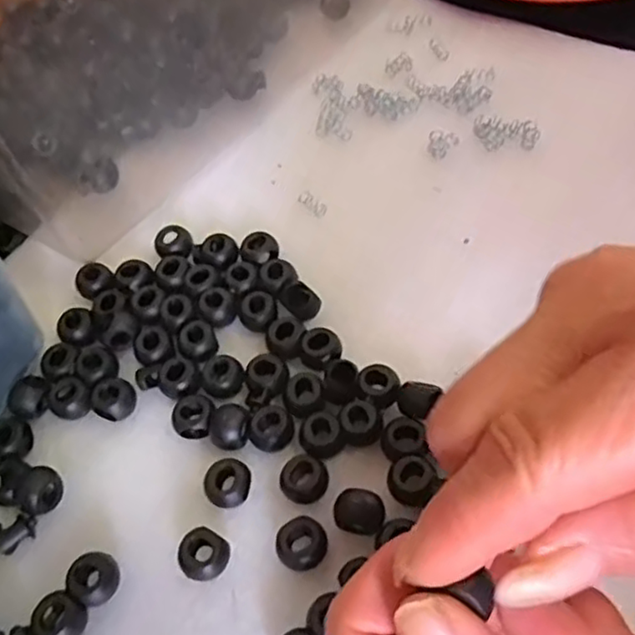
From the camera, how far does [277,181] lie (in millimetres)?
370

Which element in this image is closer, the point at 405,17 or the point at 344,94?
the point at 344,94

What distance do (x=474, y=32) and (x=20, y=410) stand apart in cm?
35.3

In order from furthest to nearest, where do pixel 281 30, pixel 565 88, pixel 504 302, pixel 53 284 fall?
pixel 281 30, pixel 565 88, pixel 53 284, pixel 504 302

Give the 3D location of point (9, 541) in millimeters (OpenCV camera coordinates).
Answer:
(-124, 90, 265)

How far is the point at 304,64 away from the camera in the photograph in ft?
1.400

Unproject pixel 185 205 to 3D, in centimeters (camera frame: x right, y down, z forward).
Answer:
(-7.4, -6.2, 36.6)

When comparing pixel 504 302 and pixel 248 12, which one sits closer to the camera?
pixel 504 302

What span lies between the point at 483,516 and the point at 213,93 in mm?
337

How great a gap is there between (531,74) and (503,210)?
10.9 cm

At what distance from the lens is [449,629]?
0.149 m

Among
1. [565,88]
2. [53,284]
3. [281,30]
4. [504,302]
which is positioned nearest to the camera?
[504,302]

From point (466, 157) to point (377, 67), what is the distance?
0.319 ft

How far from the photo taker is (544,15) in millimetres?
434

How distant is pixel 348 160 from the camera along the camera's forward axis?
1.220ft

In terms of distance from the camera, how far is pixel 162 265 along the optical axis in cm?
32.6

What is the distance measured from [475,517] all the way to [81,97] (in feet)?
1.203

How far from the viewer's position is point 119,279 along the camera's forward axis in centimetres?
33.0

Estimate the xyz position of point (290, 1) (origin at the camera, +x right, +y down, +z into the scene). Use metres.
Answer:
(-0.019, -0.226, 0.470)

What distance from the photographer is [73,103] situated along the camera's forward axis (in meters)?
0.403

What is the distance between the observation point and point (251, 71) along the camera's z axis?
1.356 ft

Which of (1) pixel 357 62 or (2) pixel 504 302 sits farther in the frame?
(1) pixel 357 62

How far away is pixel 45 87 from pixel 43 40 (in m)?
0.036
